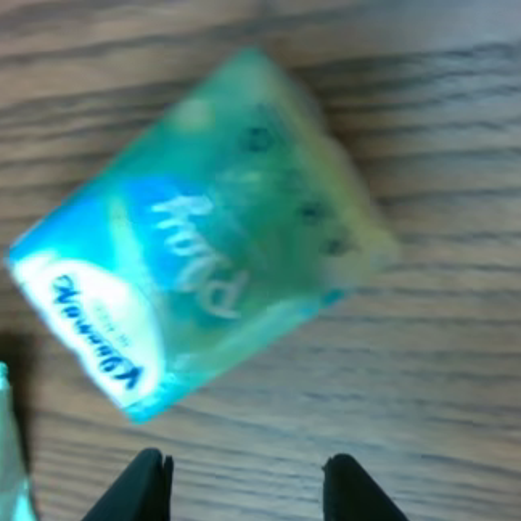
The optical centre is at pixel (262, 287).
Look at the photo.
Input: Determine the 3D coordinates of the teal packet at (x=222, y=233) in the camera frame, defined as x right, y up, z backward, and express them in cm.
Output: -0.8, 1.0, -10.2
